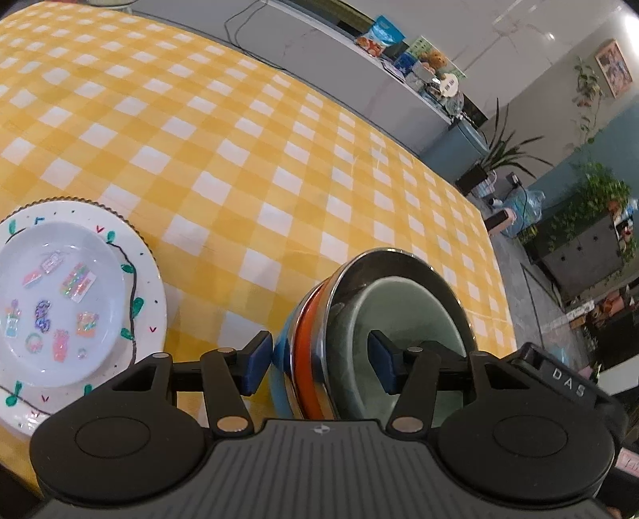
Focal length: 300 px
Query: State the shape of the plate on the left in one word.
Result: Round
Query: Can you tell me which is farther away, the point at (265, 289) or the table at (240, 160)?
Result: table at (240, 160)
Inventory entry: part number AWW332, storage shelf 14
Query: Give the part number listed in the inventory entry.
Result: AWW332
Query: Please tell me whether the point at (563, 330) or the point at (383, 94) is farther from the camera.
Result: point at (563, 330)
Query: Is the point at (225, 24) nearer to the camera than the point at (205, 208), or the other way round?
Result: point at (205, 208)
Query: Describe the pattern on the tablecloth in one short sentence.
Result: It has a yellow and white checked pattern.
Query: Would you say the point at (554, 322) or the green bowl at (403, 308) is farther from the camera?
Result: point at (554, 322)
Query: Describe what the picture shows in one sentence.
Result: A black gripper is positioned over a stack of nested bowls on a table with a yellow and white checked cloth, beside plates holding small colourful items, with plants in the background.
